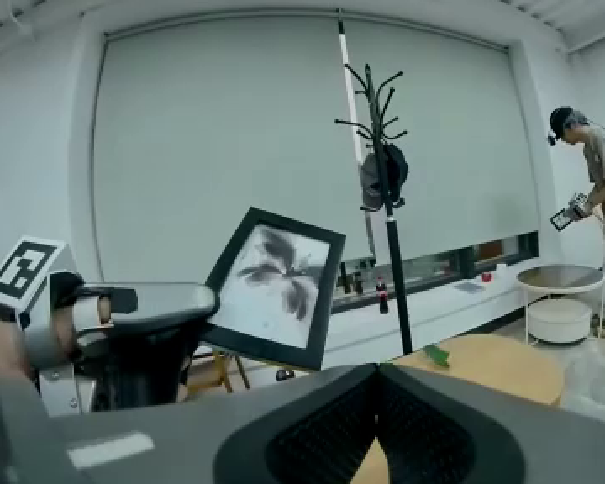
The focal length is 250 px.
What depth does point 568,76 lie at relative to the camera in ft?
4.599

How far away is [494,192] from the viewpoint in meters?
1.592

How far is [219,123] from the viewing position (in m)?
1.517

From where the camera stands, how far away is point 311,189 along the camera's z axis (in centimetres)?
155.8

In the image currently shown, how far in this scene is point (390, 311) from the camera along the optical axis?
1.485 metres

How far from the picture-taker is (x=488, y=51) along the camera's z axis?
61.19 inches

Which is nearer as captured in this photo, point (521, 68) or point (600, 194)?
point (600, 194)

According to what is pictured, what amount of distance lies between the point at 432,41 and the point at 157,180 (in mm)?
2224

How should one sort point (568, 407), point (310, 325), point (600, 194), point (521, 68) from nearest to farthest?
point (310, 325) < point (568, 407) < point (600, 194) < point (521, 68)

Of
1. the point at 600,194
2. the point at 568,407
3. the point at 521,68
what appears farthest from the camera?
the point at 521,68

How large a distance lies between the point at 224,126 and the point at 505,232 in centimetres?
218.4

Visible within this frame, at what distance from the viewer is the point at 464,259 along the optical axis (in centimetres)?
168.5

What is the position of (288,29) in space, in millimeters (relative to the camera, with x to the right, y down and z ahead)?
(-192, -1446, 1502)

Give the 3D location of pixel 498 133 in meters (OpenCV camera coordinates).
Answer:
(1.553, -0.928, 1.579)

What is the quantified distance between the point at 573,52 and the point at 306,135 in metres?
3.160

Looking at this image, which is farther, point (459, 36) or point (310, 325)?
point (459, 36)

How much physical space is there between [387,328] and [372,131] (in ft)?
3.584

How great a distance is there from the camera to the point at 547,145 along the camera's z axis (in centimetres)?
141.4

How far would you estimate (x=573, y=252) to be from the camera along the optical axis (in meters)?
1.433

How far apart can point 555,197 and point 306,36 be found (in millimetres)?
2360

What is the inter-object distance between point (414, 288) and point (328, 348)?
31.18 inches

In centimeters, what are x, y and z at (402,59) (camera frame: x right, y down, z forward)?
(65.1, -136.4, 153.5)

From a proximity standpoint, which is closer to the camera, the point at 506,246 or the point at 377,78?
the point at 377,78
